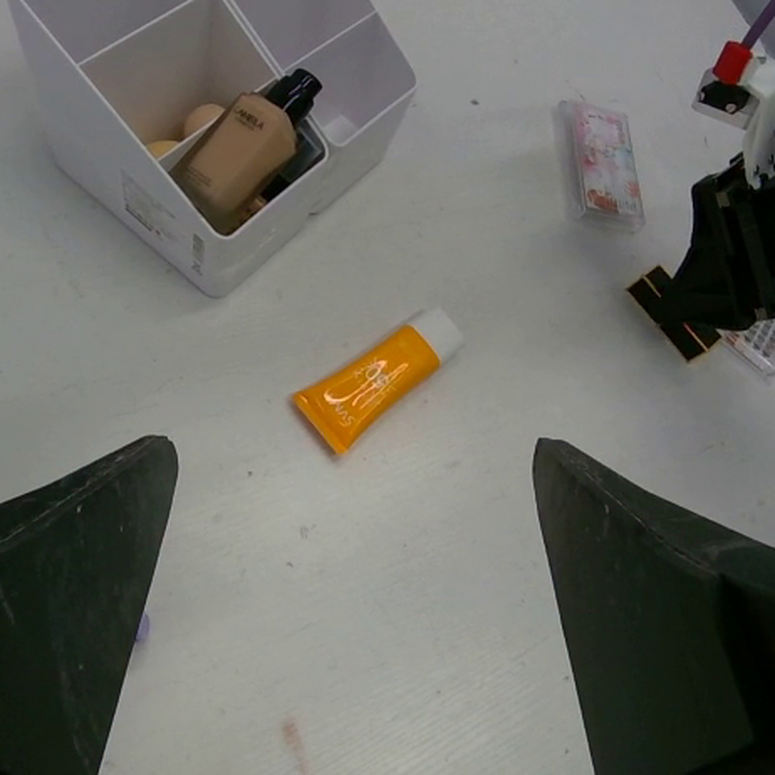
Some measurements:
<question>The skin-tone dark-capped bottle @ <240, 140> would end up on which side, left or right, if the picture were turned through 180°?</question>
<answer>right</answer>
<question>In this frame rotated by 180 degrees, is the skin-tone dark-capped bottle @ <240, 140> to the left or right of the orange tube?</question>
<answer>right</answer>
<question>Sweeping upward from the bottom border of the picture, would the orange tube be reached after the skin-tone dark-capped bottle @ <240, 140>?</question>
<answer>no</answer>
